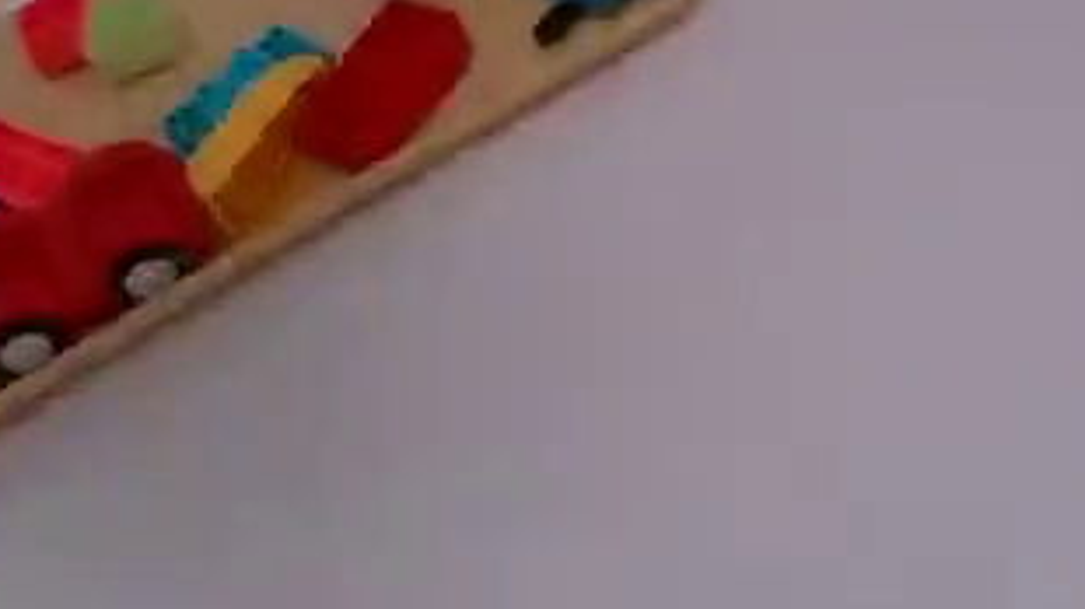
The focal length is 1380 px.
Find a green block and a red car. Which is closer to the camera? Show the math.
Green block: at (131, 40), depth ≈ 55.1 cm
Red car: at (47, 274), depth ≈ 45.6 cm
Depths: 45.6 < 55.1
Closer: red car
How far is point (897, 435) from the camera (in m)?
0.343
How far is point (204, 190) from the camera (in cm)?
45.0
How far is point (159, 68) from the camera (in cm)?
55.8
